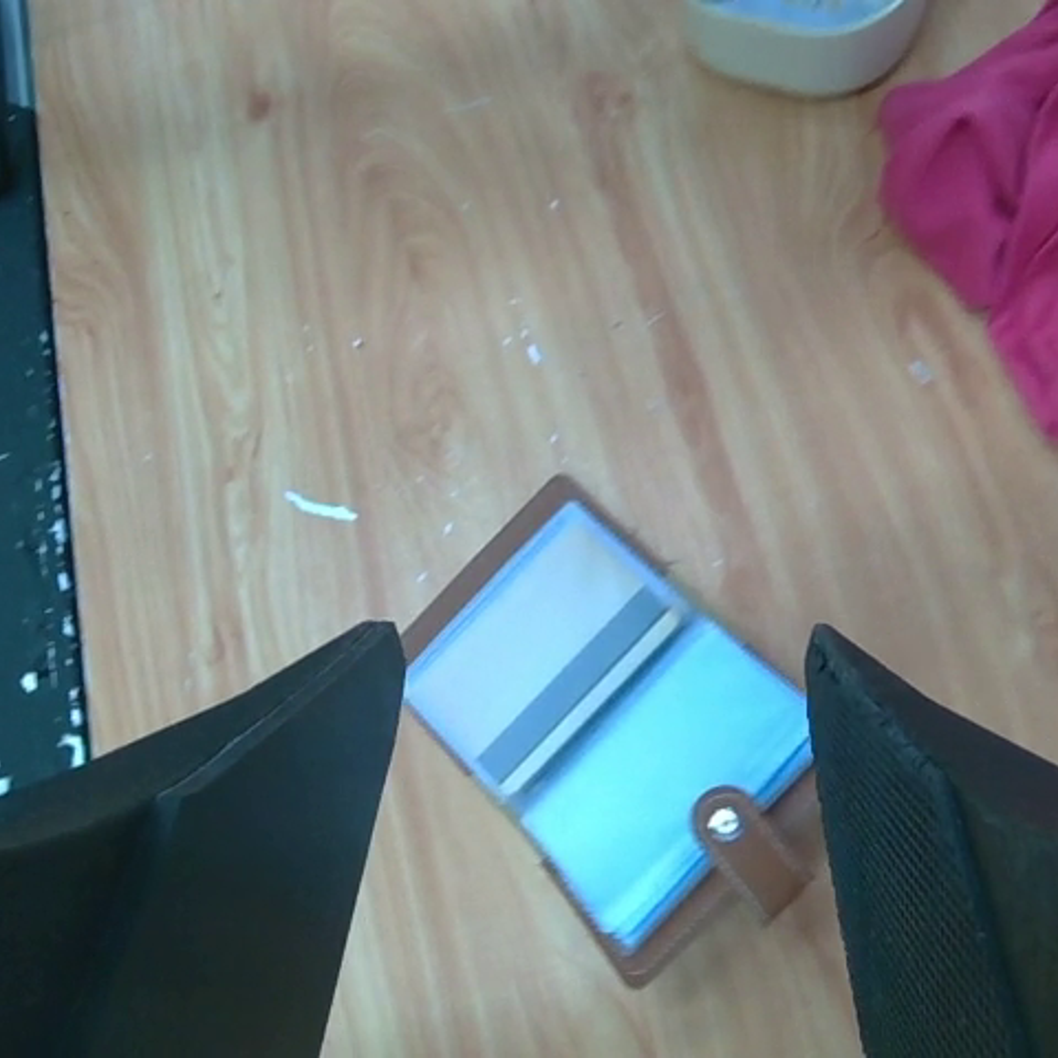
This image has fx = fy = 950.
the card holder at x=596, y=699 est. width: 10 cm.
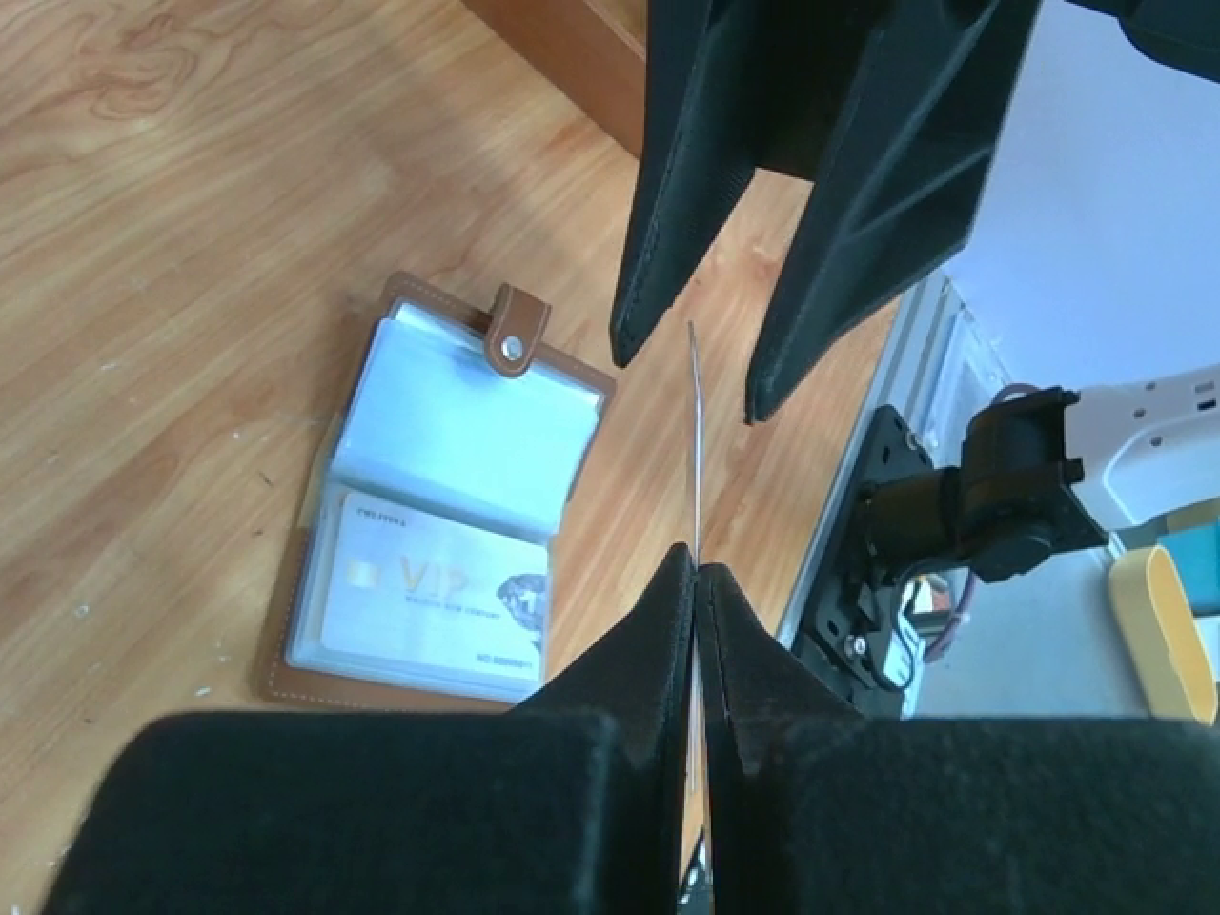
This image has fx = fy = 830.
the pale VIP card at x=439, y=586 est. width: 5 cm.
